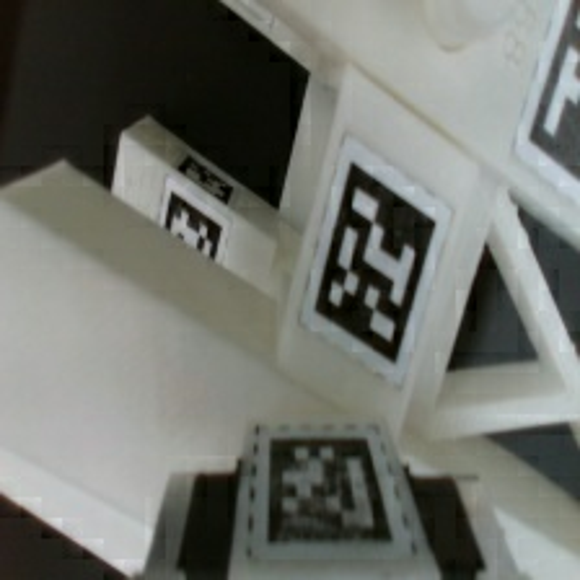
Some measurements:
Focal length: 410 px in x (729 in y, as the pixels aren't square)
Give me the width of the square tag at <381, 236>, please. about 2.5 centimetres
